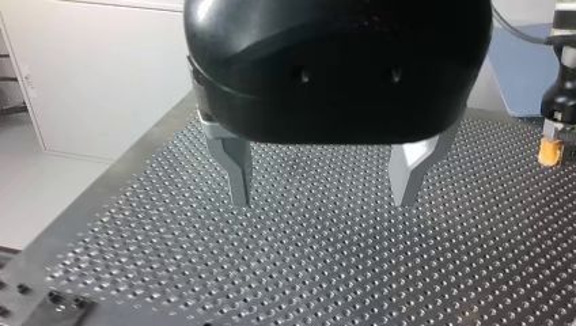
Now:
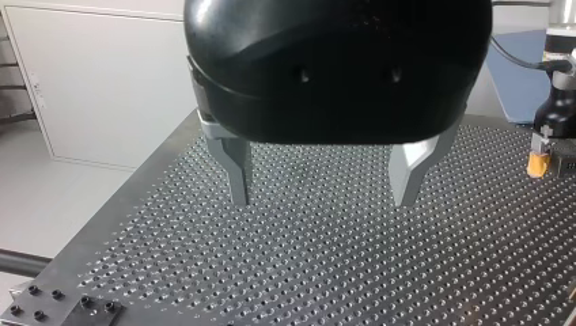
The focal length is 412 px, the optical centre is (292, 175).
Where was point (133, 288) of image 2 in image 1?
[106, 283]
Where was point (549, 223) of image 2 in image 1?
[552, 219]
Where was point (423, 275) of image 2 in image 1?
[417, 272]
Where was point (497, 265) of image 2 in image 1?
[497, 263]
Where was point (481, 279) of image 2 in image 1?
[480, 277]
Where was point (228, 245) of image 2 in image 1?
[211, 238]
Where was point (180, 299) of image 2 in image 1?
[155, 295]
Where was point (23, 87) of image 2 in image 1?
[15, 79]
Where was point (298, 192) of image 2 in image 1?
[287, 184]
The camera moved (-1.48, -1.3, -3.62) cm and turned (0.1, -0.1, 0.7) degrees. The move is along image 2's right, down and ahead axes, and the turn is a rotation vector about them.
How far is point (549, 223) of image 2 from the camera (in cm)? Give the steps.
In image 1: (552, 219)
Lens distortion: small
Without the rotation = (552, 219) rotated by (-0.1, 0.1, -0.7) degrees = (554, 217)
Parallax in y = 217 − 223 = -6 px, too small to triangulate
Depth by eye ≈ 64.2 cm
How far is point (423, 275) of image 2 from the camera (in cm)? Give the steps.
In image 1: (417, 272)
Lens distortion: small
Without the rotation = (417, 272) rotated by (-0.1, 0.1, -0.7) degrees = (419, 271)
Parallax in x = 419 − 423 = -4 px, too small to triangulate
Depth by eye ≈ 54.3 cm
